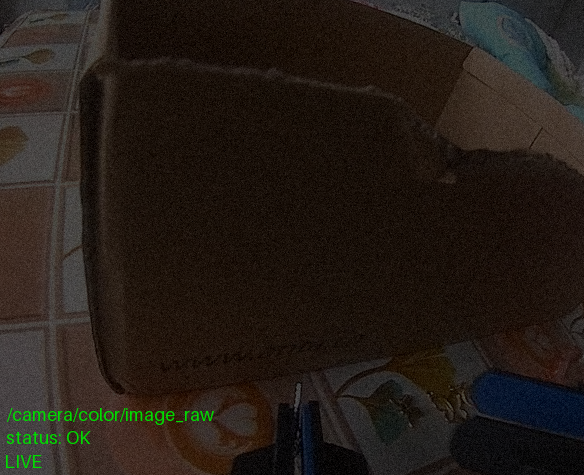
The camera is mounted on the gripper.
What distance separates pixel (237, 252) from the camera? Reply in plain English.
It's roughly 9.9 cm from the lens.

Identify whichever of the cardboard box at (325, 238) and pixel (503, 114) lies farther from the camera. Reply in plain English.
Pixel (503, 114) is the farther one.

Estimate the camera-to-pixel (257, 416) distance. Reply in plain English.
Depth: 14.0 cm.

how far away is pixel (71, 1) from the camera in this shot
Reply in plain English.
I'd estimate 145.7 cm.

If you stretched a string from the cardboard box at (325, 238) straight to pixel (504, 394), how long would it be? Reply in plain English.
It comes to 8.7 cm.

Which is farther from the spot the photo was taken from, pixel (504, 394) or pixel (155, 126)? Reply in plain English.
The more distant is pixel (504, 394).

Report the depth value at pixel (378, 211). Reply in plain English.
Maybe 10.5 cm.

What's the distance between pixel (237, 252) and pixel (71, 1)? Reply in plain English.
196.7 cm

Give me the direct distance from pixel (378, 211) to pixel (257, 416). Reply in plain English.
8.5 cm

